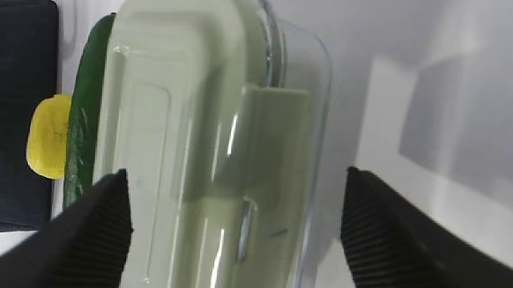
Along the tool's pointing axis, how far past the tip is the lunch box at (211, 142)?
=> 0.017 m
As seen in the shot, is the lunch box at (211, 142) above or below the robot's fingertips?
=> above
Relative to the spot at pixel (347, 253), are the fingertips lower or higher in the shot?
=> higher
